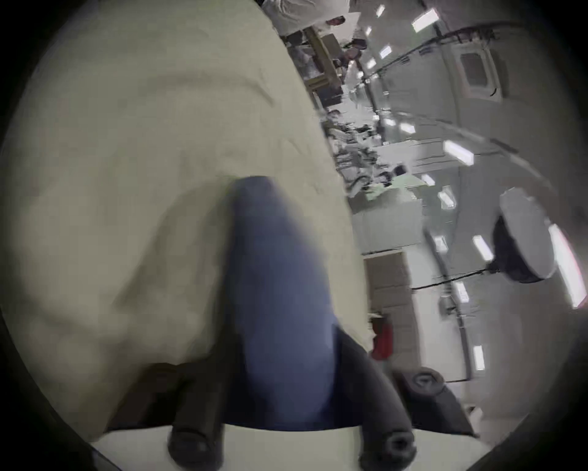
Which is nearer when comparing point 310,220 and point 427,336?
point 310,220

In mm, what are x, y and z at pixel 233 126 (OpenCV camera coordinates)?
(-54, -97, 129)

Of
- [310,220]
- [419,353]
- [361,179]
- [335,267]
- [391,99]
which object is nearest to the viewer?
[310,220]

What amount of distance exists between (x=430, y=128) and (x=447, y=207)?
360.7cm

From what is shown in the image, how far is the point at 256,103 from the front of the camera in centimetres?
17.6

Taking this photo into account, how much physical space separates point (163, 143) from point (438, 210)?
931.3 cm

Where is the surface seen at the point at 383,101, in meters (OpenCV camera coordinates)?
(3.677, -5.528, 5.154)

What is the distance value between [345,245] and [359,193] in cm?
350.5

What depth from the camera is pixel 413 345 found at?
0.75 meters

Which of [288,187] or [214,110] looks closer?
[214,110]

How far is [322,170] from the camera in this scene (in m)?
0.48

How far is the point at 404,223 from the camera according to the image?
3023 millimetres

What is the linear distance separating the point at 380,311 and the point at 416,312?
25.4cm

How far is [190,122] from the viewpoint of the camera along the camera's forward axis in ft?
0.28

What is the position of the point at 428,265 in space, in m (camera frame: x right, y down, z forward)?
(5.531, 1.225, 5.782)

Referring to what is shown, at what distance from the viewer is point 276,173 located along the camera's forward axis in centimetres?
19.4

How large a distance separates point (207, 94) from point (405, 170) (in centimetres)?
336.6

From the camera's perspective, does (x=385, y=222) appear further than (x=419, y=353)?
Yes

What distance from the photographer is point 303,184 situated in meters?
0.28

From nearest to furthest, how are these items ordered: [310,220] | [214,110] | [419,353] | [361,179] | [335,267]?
[214,110]
[310,220]
[335,267]
[419,353]
[361,179]

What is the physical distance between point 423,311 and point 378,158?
5834 millimetres

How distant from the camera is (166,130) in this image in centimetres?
6.9

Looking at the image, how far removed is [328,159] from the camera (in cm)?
71.6
